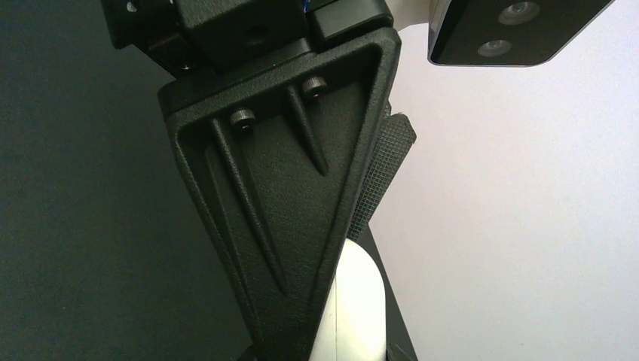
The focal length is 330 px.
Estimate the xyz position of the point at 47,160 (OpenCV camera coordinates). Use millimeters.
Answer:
(-283, -22, 341)

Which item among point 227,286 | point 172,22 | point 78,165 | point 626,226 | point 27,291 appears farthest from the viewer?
point 626,226

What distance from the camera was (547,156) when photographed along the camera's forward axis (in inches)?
21.93

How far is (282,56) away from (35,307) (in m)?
0.338

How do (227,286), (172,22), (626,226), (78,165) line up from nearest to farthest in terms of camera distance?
1. (172,22)
2. (78,165)
3. (227,286)
4. (626,226)

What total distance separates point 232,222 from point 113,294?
317 millimetres

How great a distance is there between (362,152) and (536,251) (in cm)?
60.6

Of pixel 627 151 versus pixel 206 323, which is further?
pixel 627 151

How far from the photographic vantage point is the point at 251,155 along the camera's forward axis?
8.8 cm

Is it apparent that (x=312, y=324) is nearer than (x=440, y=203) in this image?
Yes

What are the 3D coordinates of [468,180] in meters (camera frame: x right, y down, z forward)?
(0.299, -0.001, 0.638)

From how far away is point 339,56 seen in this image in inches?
3.12

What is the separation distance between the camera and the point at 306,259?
0.084 m

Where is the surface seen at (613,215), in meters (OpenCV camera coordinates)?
(0.452, 0.052, 0.491)

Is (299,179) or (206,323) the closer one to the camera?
(299,179)

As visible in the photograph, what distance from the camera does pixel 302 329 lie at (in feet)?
0.269

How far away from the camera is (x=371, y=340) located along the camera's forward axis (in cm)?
9.1

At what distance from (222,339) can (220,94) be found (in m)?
0.377

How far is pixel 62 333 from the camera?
0.284 m

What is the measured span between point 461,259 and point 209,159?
2.109 ft

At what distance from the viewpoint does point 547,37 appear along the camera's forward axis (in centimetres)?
10.3

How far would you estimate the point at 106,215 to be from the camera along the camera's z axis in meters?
0.356
